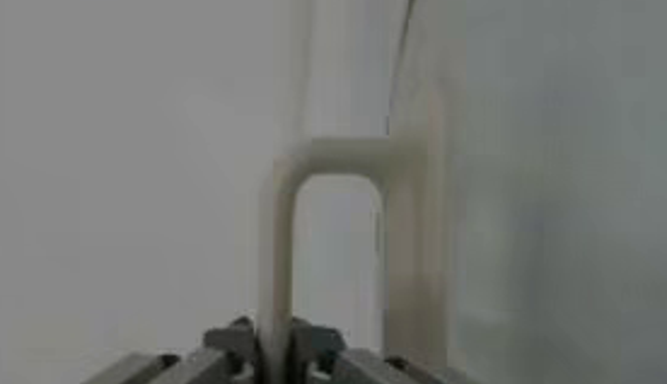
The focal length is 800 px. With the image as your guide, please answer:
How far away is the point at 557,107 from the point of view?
248 mm

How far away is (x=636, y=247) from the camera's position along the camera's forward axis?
21.0cm

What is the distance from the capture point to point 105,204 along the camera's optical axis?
544 millimetres

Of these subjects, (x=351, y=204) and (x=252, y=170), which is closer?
(x=351, y=204)

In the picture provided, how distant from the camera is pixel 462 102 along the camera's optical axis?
12.28 inches

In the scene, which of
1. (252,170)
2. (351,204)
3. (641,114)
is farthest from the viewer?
(252,170)

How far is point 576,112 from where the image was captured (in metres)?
0.238

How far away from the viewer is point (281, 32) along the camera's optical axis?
566 millimetres

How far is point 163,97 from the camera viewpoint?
551mm

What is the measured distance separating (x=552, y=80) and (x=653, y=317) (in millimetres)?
81

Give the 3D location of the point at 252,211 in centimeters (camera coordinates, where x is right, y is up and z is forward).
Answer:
(-5.9, -1.3, 56.3)

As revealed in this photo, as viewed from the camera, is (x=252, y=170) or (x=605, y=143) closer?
(x=605, y=143)

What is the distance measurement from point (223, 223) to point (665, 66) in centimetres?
39.5

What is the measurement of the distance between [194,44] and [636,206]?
40.2cm

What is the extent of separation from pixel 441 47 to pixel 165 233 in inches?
11.27

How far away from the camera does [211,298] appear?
56.0cm

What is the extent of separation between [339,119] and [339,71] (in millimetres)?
30

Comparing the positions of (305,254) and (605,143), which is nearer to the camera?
(605,143)

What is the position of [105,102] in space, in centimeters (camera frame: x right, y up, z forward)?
(-16.1, 6.3, 54.3)

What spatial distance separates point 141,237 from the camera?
549 mm

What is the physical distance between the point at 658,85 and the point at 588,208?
0.042 m

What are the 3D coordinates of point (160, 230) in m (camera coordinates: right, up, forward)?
(-0.122, -0.027, 0.552)

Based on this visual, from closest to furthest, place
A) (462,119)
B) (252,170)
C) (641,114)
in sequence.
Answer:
(641,114) < (462,119) < (252,170)
